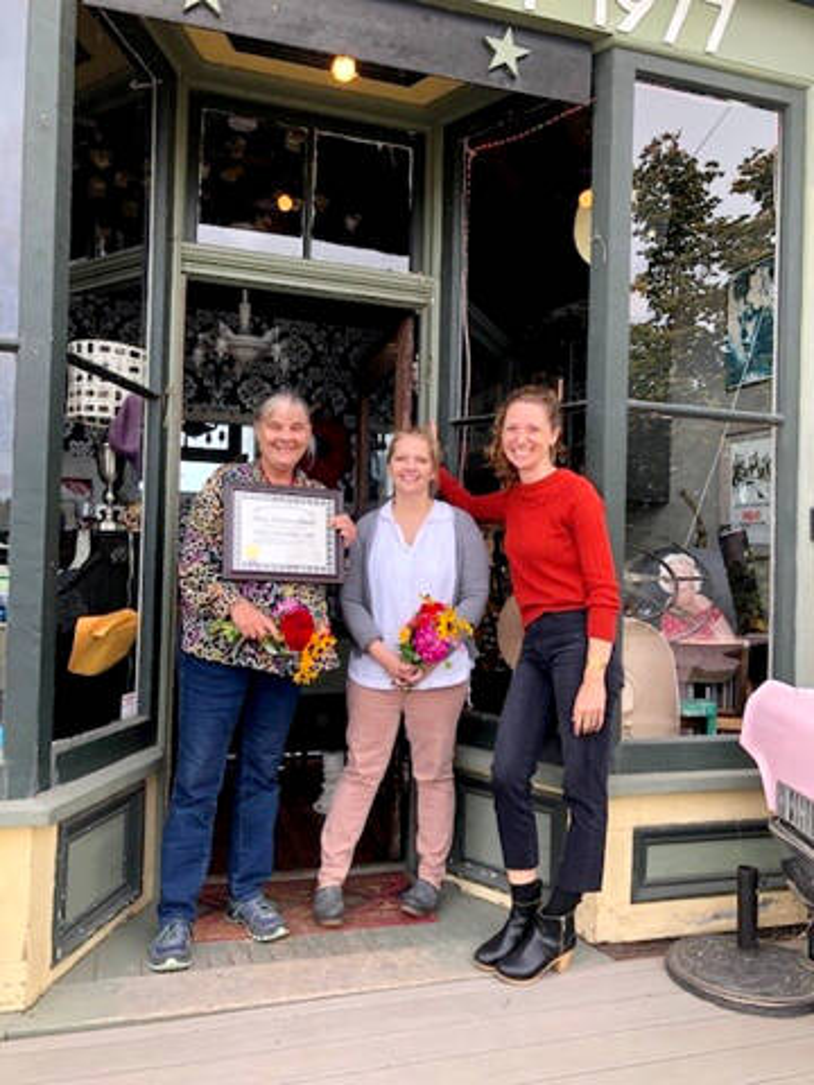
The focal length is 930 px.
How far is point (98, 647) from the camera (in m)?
3.039
